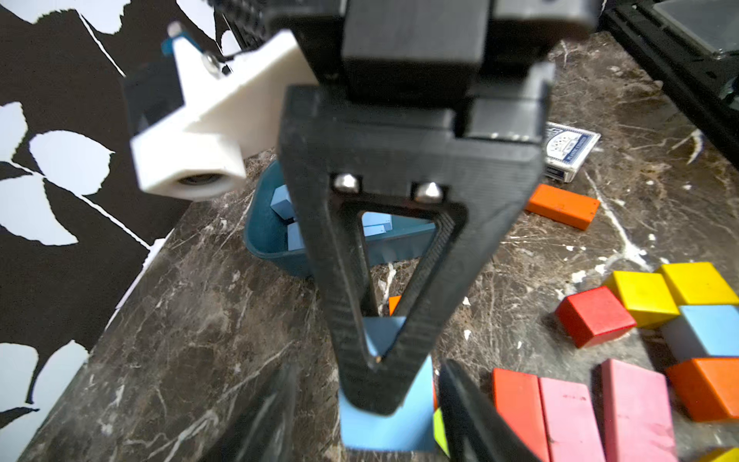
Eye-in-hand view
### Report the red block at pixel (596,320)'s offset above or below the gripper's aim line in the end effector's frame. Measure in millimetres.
54 down

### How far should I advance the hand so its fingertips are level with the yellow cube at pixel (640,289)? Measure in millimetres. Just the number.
86

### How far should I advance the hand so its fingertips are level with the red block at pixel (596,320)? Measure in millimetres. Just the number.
74

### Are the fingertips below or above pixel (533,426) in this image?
above

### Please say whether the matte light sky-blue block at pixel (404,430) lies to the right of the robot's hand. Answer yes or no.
yes

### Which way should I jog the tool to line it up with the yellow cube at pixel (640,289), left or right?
right

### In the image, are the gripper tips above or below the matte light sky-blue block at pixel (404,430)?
above

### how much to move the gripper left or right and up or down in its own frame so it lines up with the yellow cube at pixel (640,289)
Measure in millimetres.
203 to the right, then 38 down

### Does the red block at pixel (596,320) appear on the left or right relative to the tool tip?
right

